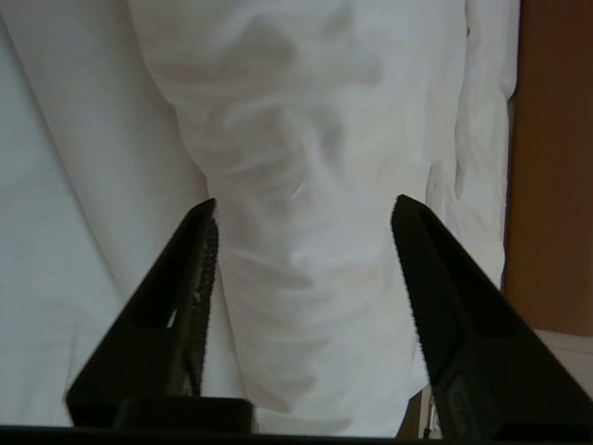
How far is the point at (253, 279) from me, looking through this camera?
~183 millimeters
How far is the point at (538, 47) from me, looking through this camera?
~1386 millimeters
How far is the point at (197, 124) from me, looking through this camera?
~157 millimeters
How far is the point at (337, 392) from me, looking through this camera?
~230 millimeters
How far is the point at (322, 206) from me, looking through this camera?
~174 millimeters
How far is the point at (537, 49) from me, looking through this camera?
~1387 millimeters
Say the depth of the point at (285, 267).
~177 millimeters
